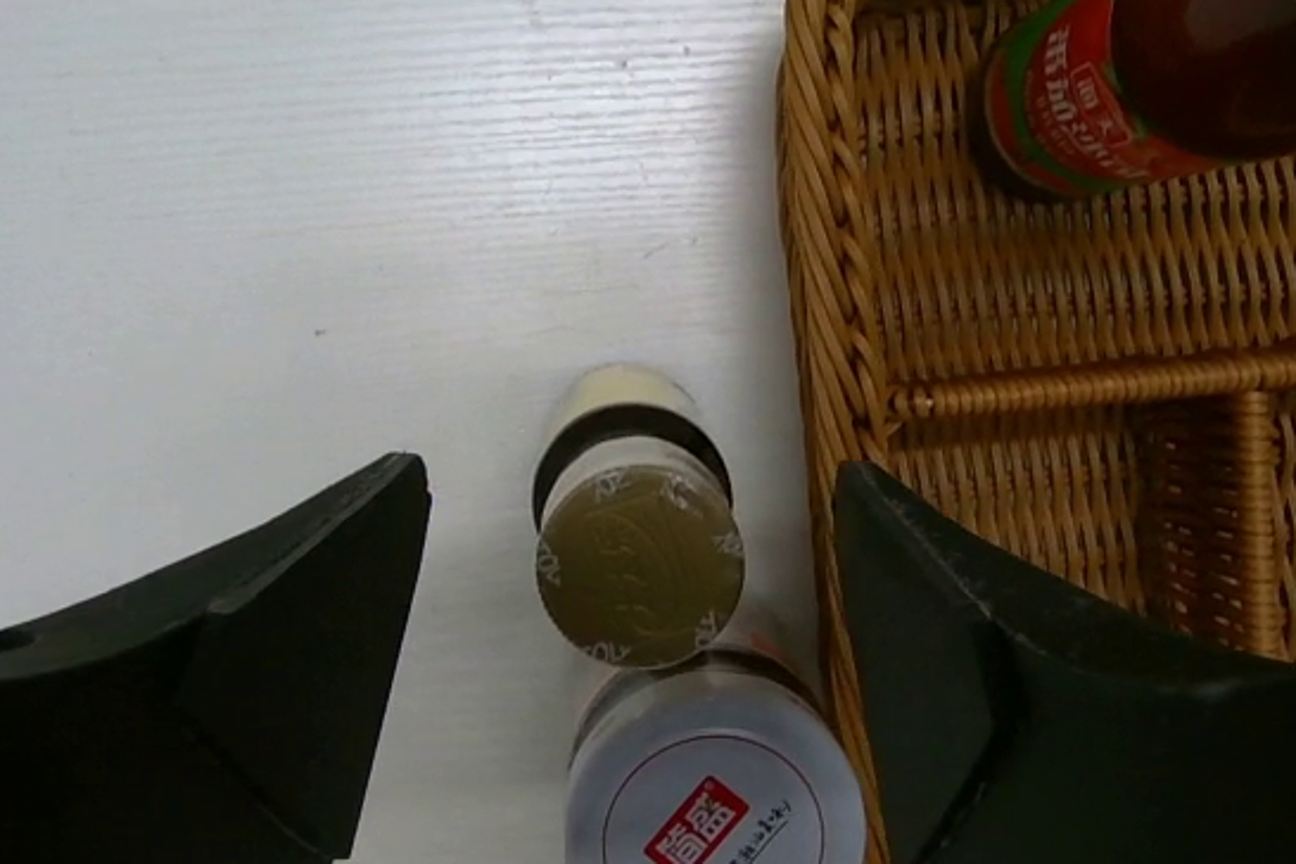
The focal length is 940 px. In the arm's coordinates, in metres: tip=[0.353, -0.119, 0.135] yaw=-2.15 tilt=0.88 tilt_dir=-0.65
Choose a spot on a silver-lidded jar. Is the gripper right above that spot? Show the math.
Silver-lidded jar: at (715, 829)
Where the gripper would land: (625, 479)
Error right in the picture ≈ 0.019 m
Error up in the picture ≈ -0.073 m
Picture right, in the arm's axes = (cos(yaw), sin(yaw)) = (cos(-2.15), sin(-2.15)) = (-0.547, -0.837)
Picture up, in the arm's axes = (-sin(yaw), cos(yaw)) = (0.837, -0.547)
Move = error right × picture right + error up × picture up = 0.019 × (-0.547, -0.837) + (-0.073) × (0.837, -0.547) = (-0.071, 0.024) m
New position = tip + move = (0.353, -0.119) + (-0.071, 0.024) = (0.282, -0.095) m
Distance to move = √((-0.071)² + 0.024²) = 0.075 m
Lined up (within 0.02 m)? 0.075 ≥ 0.02, so no
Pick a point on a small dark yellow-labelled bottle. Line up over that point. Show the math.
Small dark yellow-labelled bottle: at (637, 561)
Where the gripper would land: (625, 479)
Error right in the picture ≈ 0.000 m
Error up in the picture ≈ -0.007 m
Picture right, in the arm's axes = (cos(yaw), sin(yaw)) = (cos(-2.15), sin(-2.15)) = (-0.547, -0.837)
Picture up, in the arm's axes = (-sin(yaw), cos(yaw)) = (0.837, -0.547)
Move = error right × picture right + error up × picture up = 0.000 × (-0.547, -0.837) + (-0.007) × (0.837, -0.547) = (-0.006, 0.004) m
New position = tip + move = (0.353, -0.119) + (-0.006, 0.004) = (0.347, -0.115) m
Distance to move = √((-0.006)² + 0.004²) = 0.007 m
Lined up already (within 0.02 m)? 0.007 < 0.02, so yes
